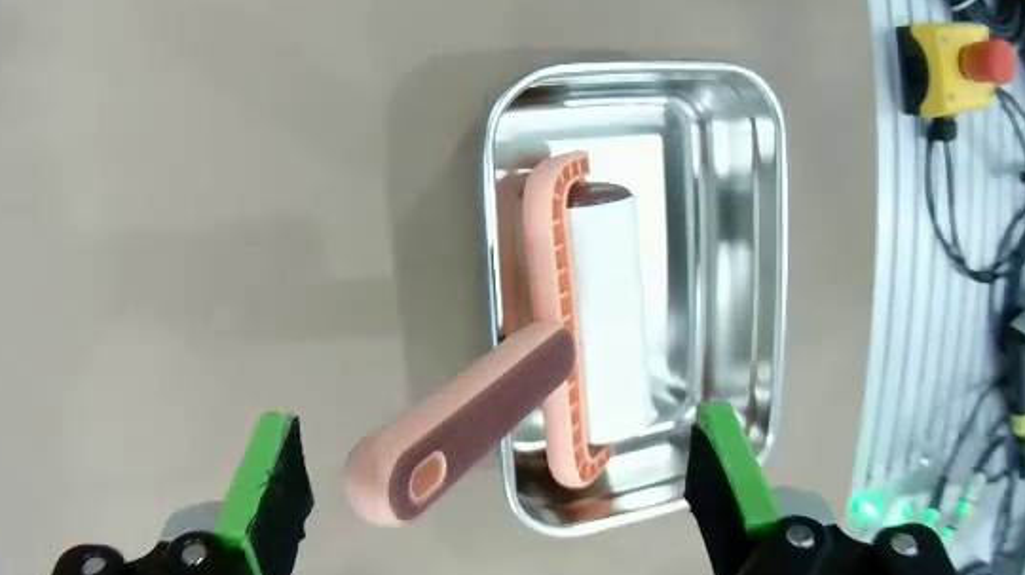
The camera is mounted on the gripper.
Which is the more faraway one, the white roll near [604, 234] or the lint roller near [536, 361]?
It would be the white roll.

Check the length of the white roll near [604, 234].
Roughly 10.6 centimeters.

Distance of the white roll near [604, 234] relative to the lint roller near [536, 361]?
Around 6.6 centimeters.

